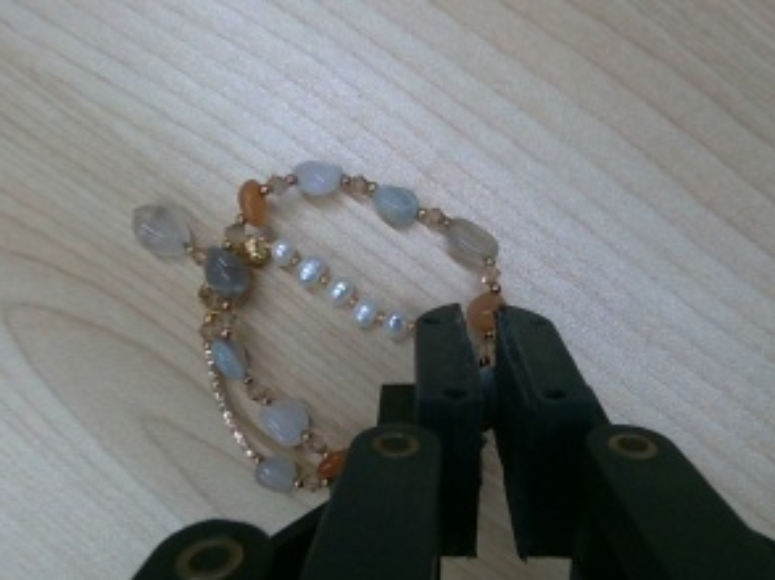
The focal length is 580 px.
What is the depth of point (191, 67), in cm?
12.3
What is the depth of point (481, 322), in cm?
12.0
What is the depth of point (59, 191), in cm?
12.3
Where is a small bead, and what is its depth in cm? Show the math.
Location: (159, 228)
Edges: (135, 232), (188, 232)
Apparent size = 188 - 135 = 53 px
Real size: about 1.2 cm
Distance from the camera = focal length * real size / apparent size = 580 * 1.2 / 53 = 13.1 cm
